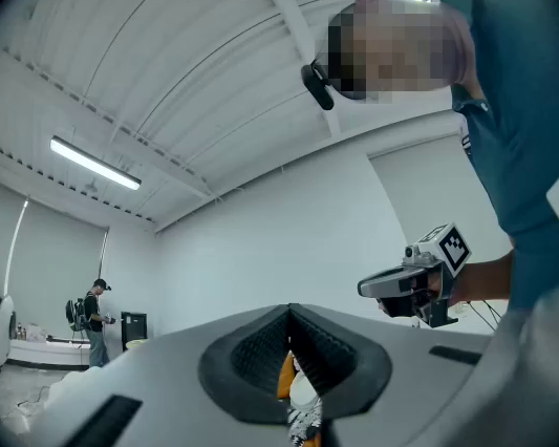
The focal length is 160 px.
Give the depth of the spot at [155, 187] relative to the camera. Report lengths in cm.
around 209.0 centimeters
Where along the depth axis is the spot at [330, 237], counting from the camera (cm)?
around 142.6 centimeters
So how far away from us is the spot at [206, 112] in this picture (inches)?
around 50.8 inches
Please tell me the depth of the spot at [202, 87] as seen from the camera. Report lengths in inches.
around 41.8 inches
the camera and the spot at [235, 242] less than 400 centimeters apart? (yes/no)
yes
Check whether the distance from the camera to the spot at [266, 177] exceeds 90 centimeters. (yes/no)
yes
